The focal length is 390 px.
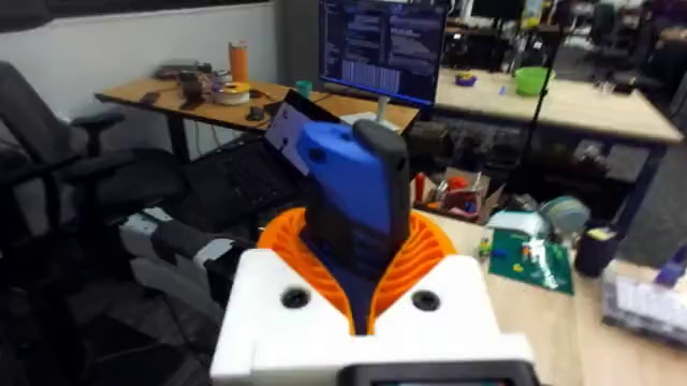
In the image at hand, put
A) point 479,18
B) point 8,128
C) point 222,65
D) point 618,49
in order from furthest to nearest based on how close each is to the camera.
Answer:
point 618,49 → point 479,18 → point 222,65 → point 8,128

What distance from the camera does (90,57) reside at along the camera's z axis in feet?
6.683

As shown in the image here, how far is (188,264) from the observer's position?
526mm

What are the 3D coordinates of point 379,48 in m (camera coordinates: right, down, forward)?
(0.125, -0.557, 1.572)

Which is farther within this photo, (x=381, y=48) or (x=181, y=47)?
(x=181, y=47)

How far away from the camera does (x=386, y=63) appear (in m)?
1.571

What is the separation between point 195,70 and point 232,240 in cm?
218.8

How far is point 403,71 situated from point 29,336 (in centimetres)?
185.6

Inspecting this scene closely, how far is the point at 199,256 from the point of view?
514mm

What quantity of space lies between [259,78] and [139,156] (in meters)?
1.523

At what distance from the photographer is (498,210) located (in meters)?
1.120

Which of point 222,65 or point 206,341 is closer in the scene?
point 206,341

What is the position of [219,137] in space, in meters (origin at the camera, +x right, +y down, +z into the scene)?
(-0.984, -0.382, 3.006)

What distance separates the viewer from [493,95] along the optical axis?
2.287 m

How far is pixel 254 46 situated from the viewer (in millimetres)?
3185

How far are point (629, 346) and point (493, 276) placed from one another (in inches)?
9.45

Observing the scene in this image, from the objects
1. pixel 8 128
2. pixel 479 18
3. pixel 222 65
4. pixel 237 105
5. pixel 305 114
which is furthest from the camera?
pixel 479 18

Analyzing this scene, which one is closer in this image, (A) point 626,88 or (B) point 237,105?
(B) point 237,105

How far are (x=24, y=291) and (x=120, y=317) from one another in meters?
0.581

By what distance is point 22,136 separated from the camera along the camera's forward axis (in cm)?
142.5

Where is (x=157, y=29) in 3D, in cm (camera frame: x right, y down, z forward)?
(-114.4, -95.0, 235.1)

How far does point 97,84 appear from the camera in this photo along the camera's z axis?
2.096 m

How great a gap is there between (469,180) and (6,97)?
1741mm
